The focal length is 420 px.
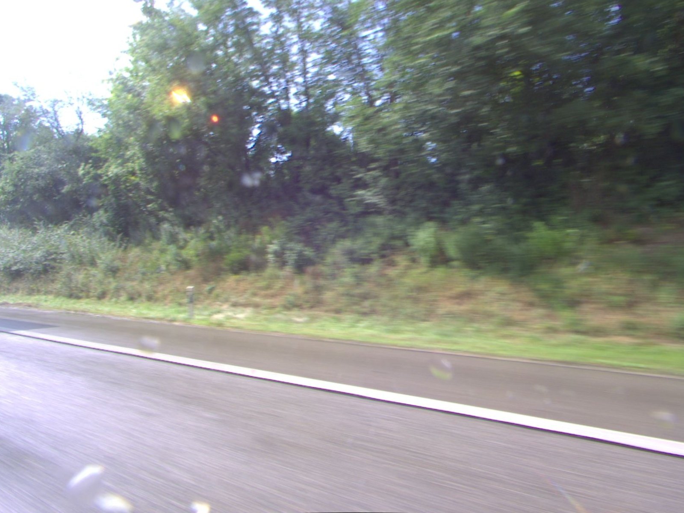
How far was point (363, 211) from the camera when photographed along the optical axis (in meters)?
16.3

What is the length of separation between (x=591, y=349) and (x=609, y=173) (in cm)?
643

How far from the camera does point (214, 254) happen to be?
63.4 feet

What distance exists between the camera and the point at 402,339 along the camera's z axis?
881cm

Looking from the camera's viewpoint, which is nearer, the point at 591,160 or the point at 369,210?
the point at 591,160

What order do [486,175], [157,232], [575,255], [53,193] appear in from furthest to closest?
[53,193]
[157,232]
[486,175]
[575,255]

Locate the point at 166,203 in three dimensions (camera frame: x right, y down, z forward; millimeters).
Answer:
(-10431, -3016, 25393)

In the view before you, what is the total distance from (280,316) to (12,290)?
21859mm

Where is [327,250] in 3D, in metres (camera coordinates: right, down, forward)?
(-0.54, -0.21, 15.83)

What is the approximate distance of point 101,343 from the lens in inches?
337

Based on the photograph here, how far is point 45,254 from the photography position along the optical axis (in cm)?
2485

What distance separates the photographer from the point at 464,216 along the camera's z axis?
1340 cm

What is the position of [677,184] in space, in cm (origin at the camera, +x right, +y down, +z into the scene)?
(896, -184, 1101)

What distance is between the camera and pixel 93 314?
14400 millimetres

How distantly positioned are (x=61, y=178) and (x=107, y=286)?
15133mm

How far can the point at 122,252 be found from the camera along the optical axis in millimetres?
22821

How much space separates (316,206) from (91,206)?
2394cm

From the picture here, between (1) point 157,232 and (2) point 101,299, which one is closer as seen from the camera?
(2) point 101,299

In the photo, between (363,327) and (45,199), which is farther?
(45,199)

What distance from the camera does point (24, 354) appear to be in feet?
24.5

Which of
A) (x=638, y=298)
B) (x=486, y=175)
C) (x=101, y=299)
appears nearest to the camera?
(x=638, y=298)

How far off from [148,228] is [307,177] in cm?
1112

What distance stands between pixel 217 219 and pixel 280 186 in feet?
12.0
